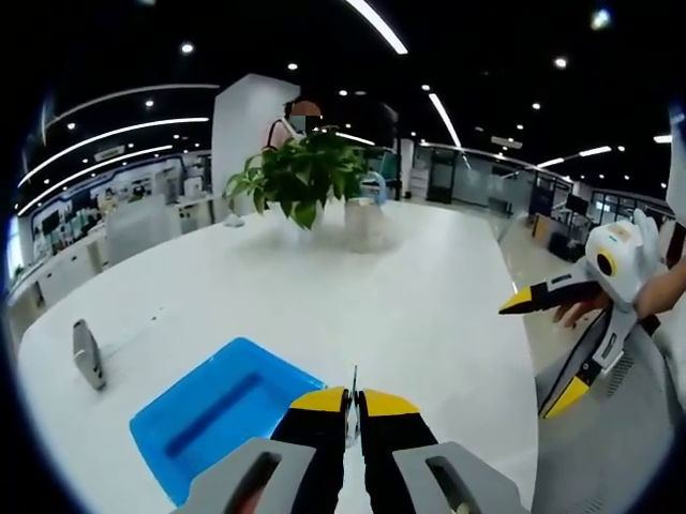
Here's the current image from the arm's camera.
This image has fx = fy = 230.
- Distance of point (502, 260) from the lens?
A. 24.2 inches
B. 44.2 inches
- A
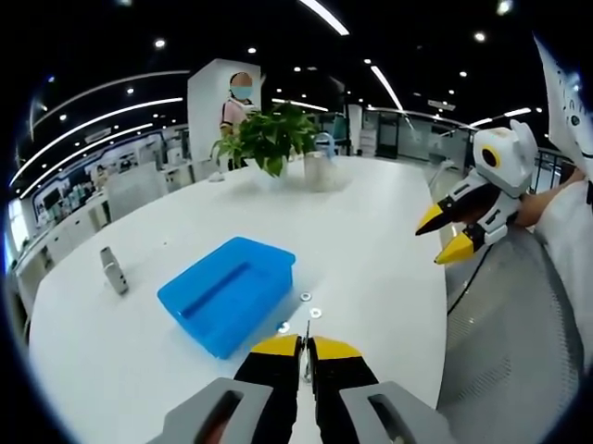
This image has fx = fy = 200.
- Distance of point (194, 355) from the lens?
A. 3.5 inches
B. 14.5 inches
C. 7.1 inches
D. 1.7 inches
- C
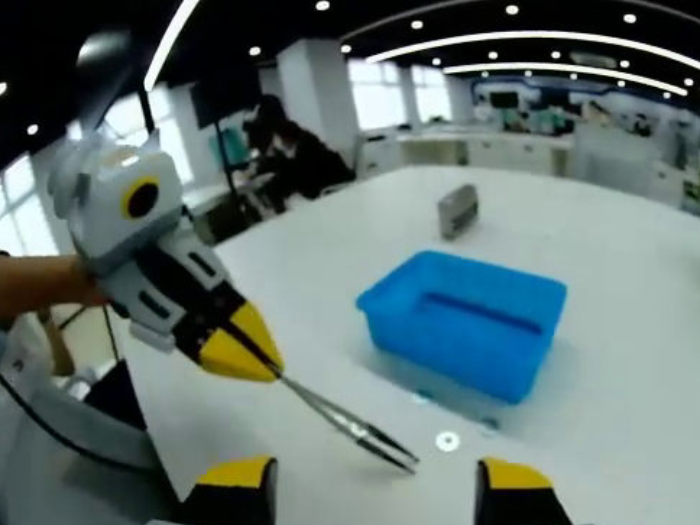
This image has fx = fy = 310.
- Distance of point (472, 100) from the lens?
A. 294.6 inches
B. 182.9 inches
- B
